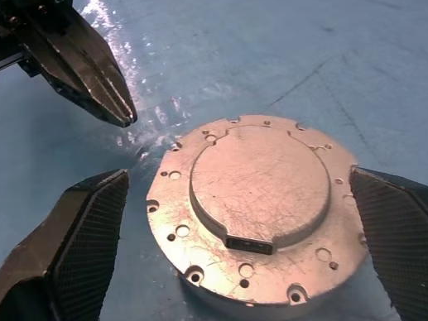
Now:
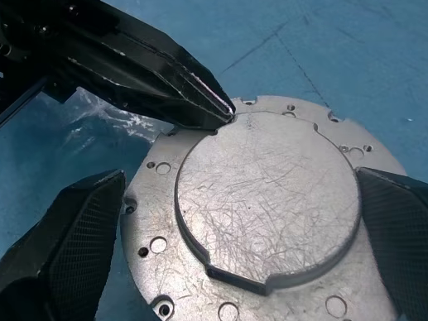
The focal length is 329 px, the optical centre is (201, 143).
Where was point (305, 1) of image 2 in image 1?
[344, 40]
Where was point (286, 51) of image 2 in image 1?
[326, 87]
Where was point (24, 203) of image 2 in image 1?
hidden
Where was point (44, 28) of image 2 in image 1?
moved
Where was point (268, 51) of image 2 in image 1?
[310, 87]
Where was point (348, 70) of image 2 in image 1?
[383, 106]
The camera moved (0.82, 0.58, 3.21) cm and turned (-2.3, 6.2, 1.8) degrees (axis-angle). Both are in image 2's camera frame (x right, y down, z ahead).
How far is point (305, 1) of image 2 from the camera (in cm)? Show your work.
Match in image 1: (344, 40)
Lens distortion: small
Without the rotation = (344, 40) rotated by (2.3, -6.2, -1.8) degrees = (302, 26)
Parallax in y = 26 - 1 = 25 px
Pixels from centre = 26 - 143 = -117 px
Depth = (focal length × move down - pixels from centre × move ahead) / parallax = (329 × 0.58 - (-117) × 3.21) / 25 = (190.82 - (-375.57)) / 25 = 566.39 / 25 = 22.7 cm
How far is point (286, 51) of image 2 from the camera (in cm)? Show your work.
Match in image 1: (326, 87)
Lens distortion: small
Without the rotation = (326, 87) rotated by (2.3, -6.2, -1.8) degrees = (286, 72)
Parallax in y = 72 - 51 = 21 px
Pixels from centre = 72 - 143 = -71 px
Depth = (focal length × move down - pixels from centre × move ahead) / parallax = (329 × 0.58 - (-71) × 3.21) / 21 = (190.82 - (-227.91)) / 21 = 418.73 / 21 = 19.9 cm
